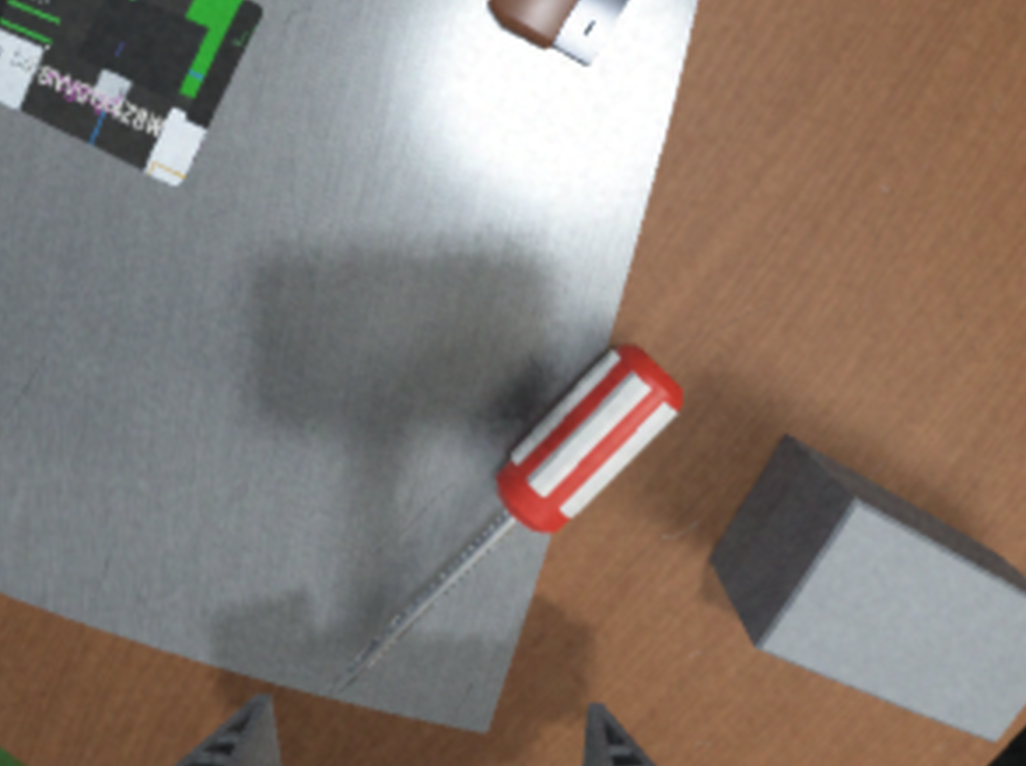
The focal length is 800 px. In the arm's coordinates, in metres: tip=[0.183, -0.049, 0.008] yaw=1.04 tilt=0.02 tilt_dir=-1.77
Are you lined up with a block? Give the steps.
Block: pixel (884, 596)
Spot straight below the gripper: (449, 573)
Gap right in the image ≈ 0.106 m
Gap up in the image ≈ 0.011 m, ignoring height (the point only appears below the landing spot because of the viewpoint)
Image right, in the arm's axes = (cos(yaw), sin(yaw)) = (cos(1.04), sin(1.04)) = (0.506, 0.862)
Image up, in the arm's axes = (-sin(yaw), cos(yaw)) = (-0.862, 0.506)
Move = gap right × image right + gap up × image up = 0.106 × (0.506, 0.862) + 0.011 × (-0.862, 0.506) = (0.044, 0.097) m
New position = tip + move = (0.183, -0.049) + (0.044, 0.097) = (0.227, 0.048) m
Length of the move = √(0.044² + 0.097²) = 0.107 m
Lined up (within 0.02 m)? 0.107 ≥ 0.02, so no
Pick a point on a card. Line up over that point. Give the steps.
Card: pixel (110, 47)
Spot straight below the gripper: (449, 573)
Gap right in the image ≈ -0.096 m
Gap up in the image ≈ 0.144 m
Image right, in the arm's axes = (cos(yaw), sin(yaw)) = (cos(1.04), sin(1.04)) = (0.506, 0.862)
Image up, in the arm's axes = (-sin(yaw), cos(yaw)) = (-0.862, 0.506)
Move = gap right × image right + gap up × image up = -0.096 × (0.506, 0.862) + 0.144 × (-0.862, 0.506) = (-0.173, -0.010) m
New position = tip + move = (0.183, -0.049) + (-0.173, -0.010) = (0.010, -0.059) m
Length of the move = √((-0.173)² + (-0.010)²) = 0.173 m
Lined up before moving (within 0.02 m)? 0.173 ≥ 0.02, so no
